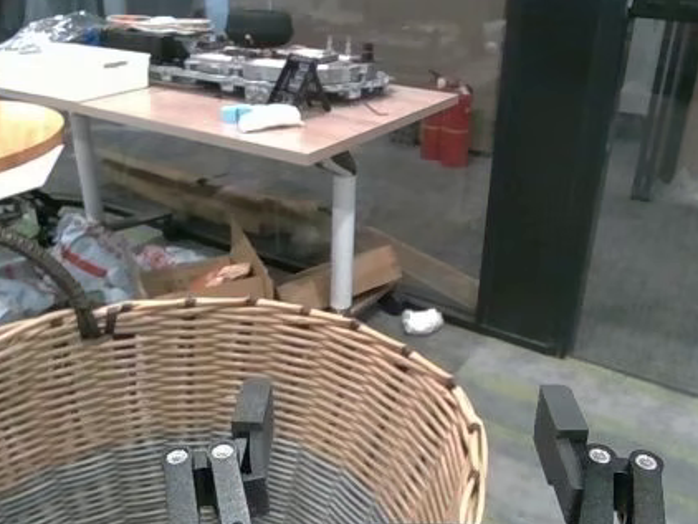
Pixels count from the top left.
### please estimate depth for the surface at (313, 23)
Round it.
77 in.

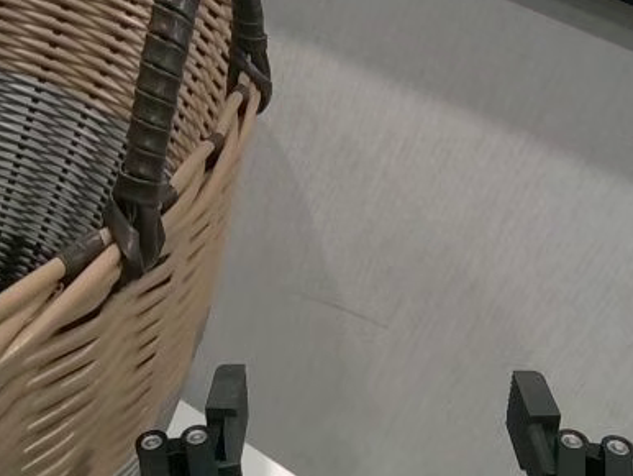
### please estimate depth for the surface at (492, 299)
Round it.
24 in.

